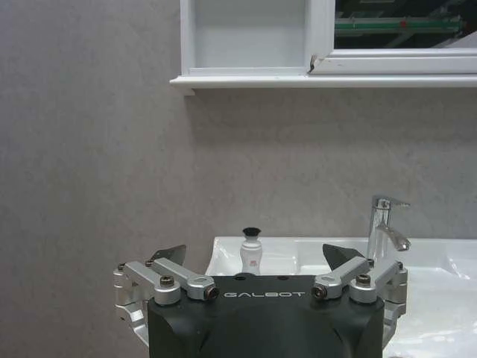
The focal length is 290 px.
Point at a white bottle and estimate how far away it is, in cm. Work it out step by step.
Location: (250, 250)
Edges: (240, 251), (261, 251)
Span in pixels = 261 - 240 = 21 px
Real span ≈ 4.1 cm
Depth = focal length × real span / span in pixels = 290 × 4.1 / 21 = 56.6 cm
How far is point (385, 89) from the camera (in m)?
0.706
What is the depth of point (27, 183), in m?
0.805
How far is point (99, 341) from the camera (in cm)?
85.4
